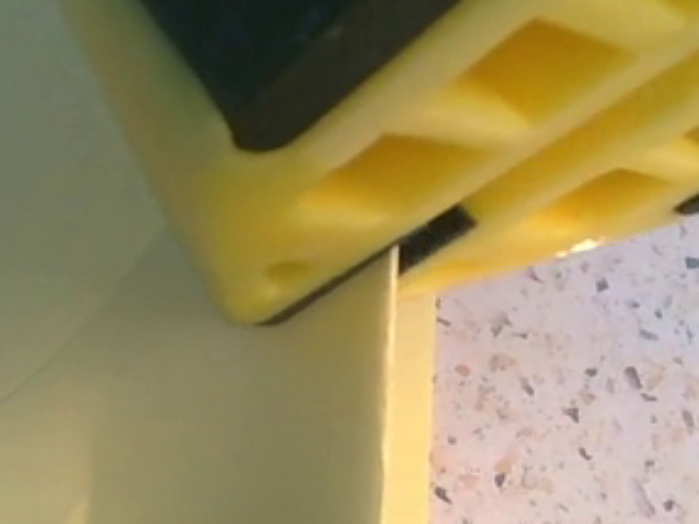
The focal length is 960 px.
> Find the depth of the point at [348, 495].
8.6 cm
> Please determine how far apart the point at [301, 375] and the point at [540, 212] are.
2.6 cm
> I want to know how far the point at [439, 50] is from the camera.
5.1 cm
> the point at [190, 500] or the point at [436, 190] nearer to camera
The point at [436, 190]
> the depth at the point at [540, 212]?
8.6 cm
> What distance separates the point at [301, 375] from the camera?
9.2 cm
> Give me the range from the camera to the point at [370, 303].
8.6 cm
